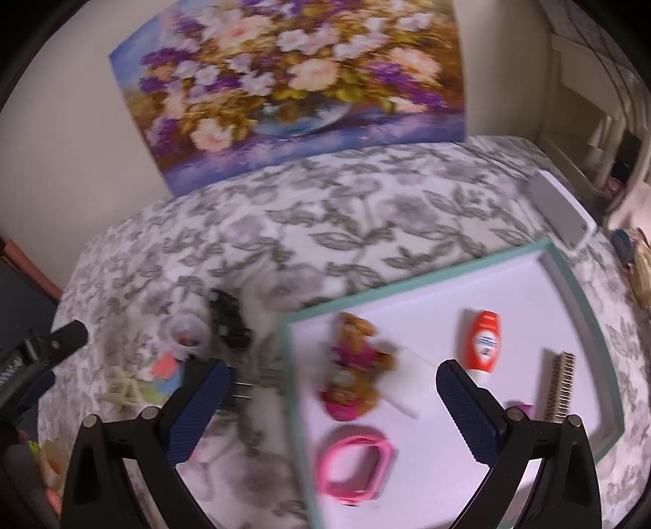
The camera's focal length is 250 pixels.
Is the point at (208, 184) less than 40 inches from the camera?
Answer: yes
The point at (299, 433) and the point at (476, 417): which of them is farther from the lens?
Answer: the point at (299, 433)
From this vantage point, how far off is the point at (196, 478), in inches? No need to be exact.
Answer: 7 inches
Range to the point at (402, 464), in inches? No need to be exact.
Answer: 6 inches
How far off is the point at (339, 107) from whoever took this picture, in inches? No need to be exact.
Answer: 13 inches
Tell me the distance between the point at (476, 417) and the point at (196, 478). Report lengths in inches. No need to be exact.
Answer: 10 inches
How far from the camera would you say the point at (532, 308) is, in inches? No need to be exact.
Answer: 7 inches
